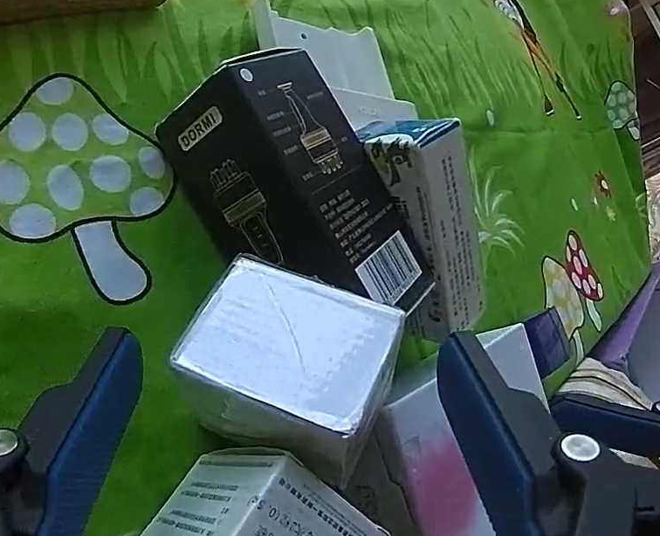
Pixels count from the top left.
The surface at (343, 98) lies at a distance from the surface at (76, 361) of about 13 centimetres.
Seen from the camera, the surface at (343, 98) lies further off than the surface at (251, 405) by about 8 centimetres.
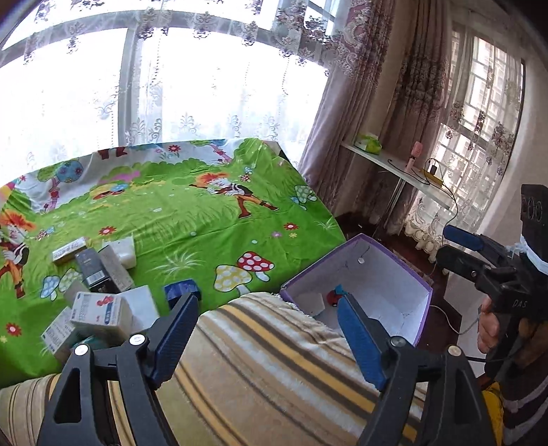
The surface at (406, 299) lies at a distance from the surface at (269, 271) of about 37 centimetres.
Seen from the camera, the surface at (264, 202) lies further off than the surface at (300, 381) by about 42 centimetres.
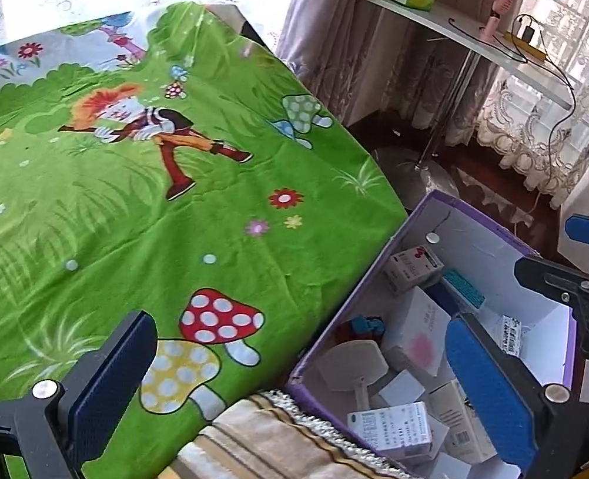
The surface at (498, 268) lies at a distance from the surface at (324, 180) of about 26 centimetres.
Seen from the camera, the surface at (93, 24) lies further off than the surface at (549, 350) by about 15 centimetres.
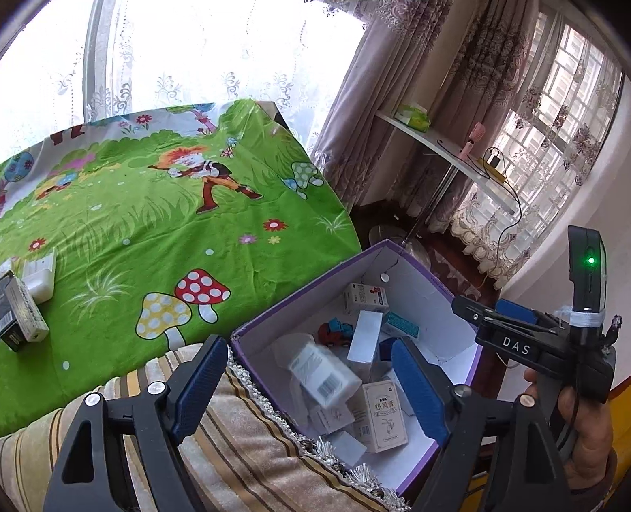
The surface at (208, 436) lies at a distance from the surface at (136, 207) of about 34 centimetres.
